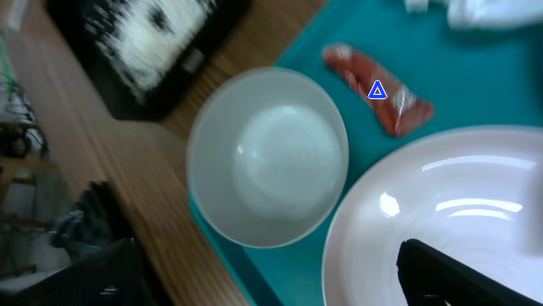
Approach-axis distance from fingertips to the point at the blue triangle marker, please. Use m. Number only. 0.122
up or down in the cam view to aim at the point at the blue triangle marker up
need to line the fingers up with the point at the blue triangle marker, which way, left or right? right
